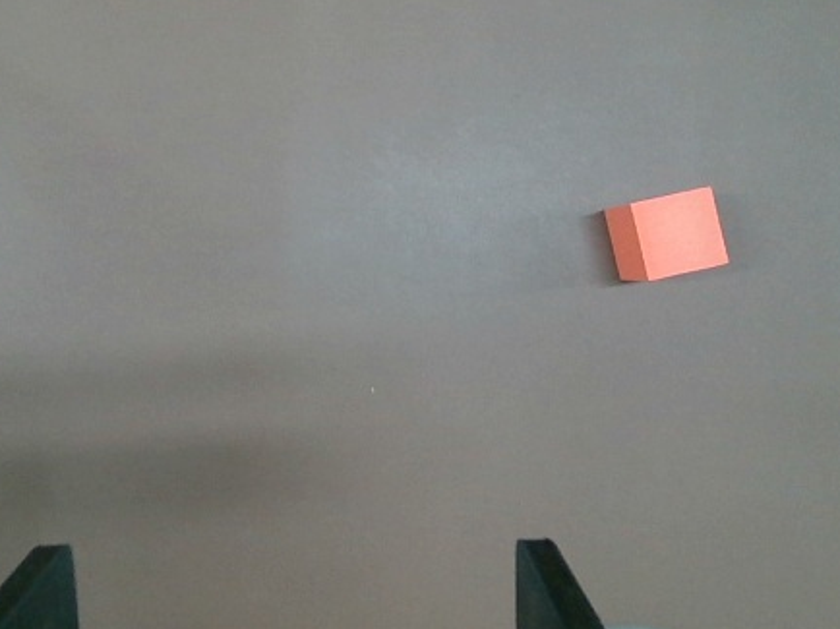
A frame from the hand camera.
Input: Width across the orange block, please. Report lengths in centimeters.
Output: 7.5 centimetres
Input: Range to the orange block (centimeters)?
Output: 54.7 centimetres
